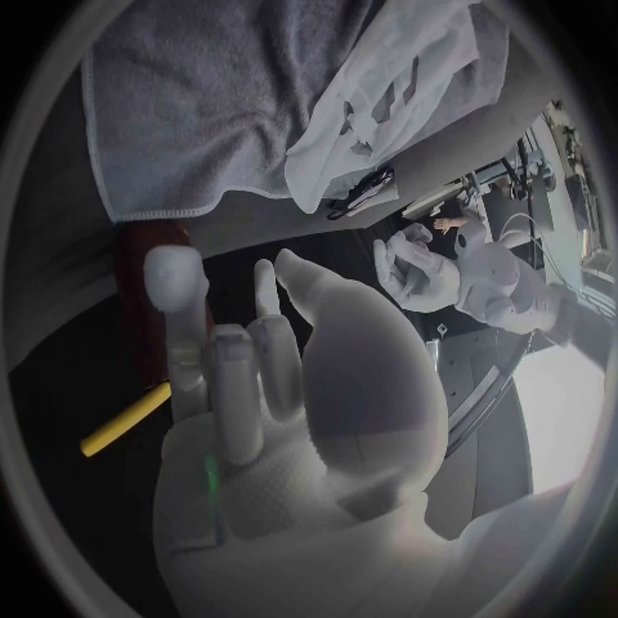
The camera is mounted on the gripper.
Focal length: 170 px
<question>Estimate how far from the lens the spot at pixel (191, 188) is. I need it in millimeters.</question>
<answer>98mm</answer>
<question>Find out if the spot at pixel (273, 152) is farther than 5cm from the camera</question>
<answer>Yes</answer>
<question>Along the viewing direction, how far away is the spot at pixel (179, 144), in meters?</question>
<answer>0.069m</answer>
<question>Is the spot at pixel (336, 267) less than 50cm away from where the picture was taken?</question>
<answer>No</answer>
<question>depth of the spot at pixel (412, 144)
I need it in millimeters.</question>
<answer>166mm</answer>
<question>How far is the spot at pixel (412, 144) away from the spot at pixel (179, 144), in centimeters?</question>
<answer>26.0cm</answer>
